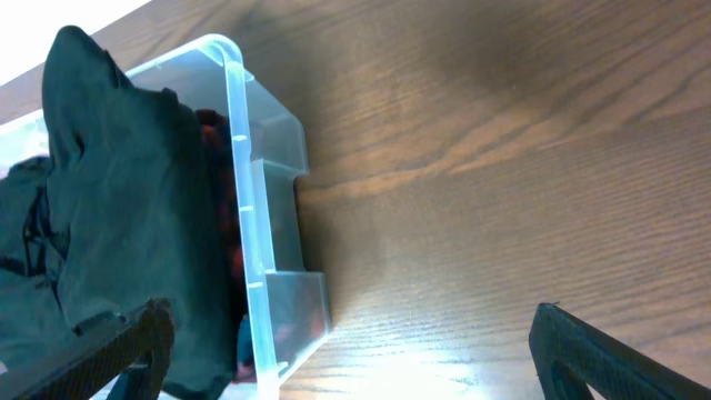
<question>Determine whether the black garment seen at x=117, y=199 is positioned to the right of the gripper in the frame.</question>
<answer>No</answer>
<question>Going 84 mm along the direction the fingers point: short of the black garment seen at x=117, y=199 still?</question>
<answer>Yes</answer>
